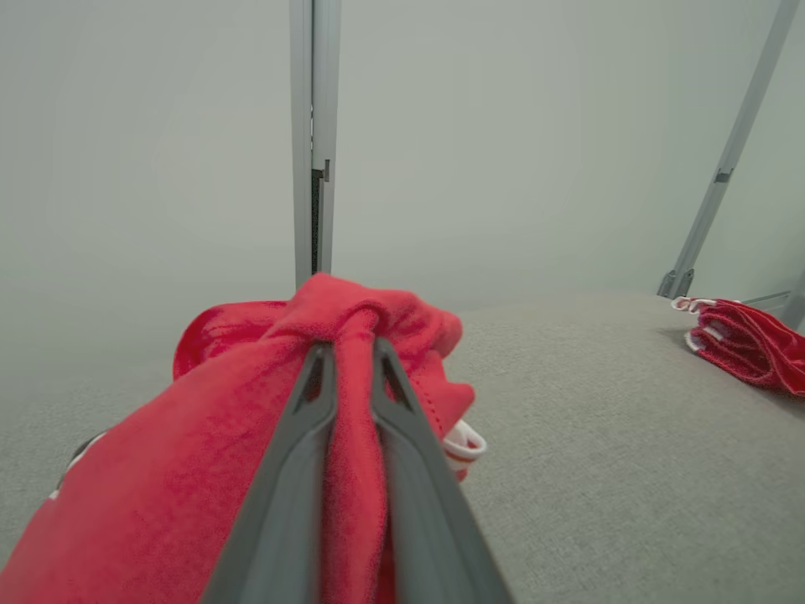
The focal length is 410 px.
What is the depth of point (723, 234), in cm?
109.9
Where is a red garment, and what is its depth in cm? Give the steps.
Pixel: (740, 336)
Endpoints: (758, 386), (790, 328)
Apparent size = sqrt((790 - 758)^2 + (386 - 328)^2) = 66 px
Physical size: about 6.2 cm
Distance from the camera = focal length * physical size / apparent size = 410 * 6.2 / 66 = 38.5 cm
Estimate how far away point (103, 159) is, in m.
0.560
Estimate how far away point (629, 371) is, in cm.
41.2
